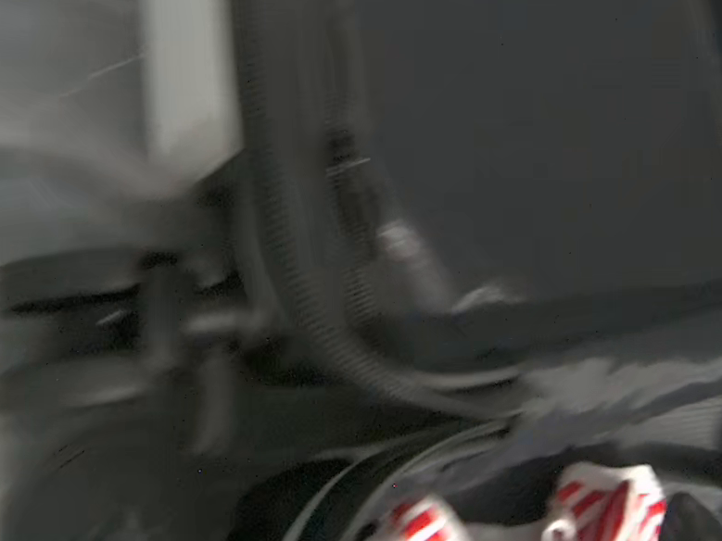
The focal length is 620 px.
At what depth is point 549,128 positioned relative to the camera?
0.263 metres

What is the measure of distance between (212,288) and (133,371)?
0.035 metres

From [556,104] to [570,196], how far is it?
42 millimetres

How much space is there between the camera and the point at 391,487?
6.87 inches

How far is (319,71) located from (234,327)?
0.082 m

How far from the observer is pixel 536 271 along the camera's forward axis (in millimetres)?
234

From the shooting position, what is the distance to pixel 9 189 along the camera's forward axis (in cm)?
23.0

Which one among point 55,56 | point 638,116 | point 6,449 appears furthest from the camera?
point 638,116

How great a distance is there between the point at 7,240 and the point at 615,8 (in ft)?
1.001

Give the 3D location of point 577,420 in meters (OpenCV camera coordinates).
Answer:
(0.077, 0.048, 0.222)

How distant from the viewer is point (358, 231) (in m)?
0.186

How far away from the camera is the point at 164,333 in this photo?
193 mm

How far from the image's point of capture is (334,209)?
17.9 cm

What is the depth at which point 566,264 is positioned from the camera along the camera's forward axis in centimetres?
24.6

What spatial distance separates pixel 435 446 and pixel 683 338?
13.7cm

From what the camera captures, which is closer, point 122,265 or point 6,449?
point 122,265

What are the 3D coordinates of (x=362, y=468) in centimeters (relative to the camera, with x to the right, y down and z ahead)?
(0.1, 4.8, 17.4)

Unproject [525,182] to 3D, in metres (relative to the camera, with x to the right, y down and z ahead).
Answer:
(0.067, -0.034, 0.245)

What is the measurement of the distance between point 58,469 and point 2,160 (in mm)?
105

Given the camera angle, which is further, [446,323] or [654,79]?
[654,79]

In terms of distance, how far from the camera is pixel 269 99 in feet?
0.535

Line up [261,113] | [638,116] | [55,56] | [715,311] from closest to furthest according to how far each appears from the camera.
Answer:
1. [261,113]
2. [55,56]
3. [715,311]
4. [638,116]

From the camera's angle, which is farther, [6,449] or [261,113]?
[6,449]
